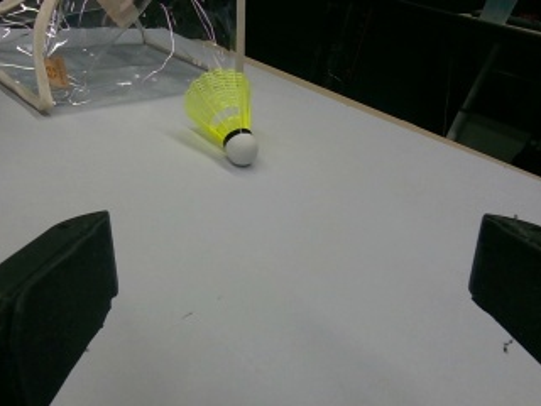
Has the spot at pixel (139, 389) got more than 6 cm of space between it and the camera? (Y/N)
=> Y
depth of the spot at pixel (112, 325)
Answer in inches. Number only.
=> 6.5
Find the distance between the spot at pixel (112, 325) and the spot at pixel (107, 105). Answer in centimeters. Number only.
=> 26.4
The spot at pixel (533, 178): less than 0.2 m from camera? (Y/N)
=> N
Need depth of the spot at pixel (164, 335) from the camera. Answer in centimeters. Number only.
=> 16.6
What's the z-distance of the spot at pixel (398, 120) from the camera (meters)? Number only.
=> 0.479
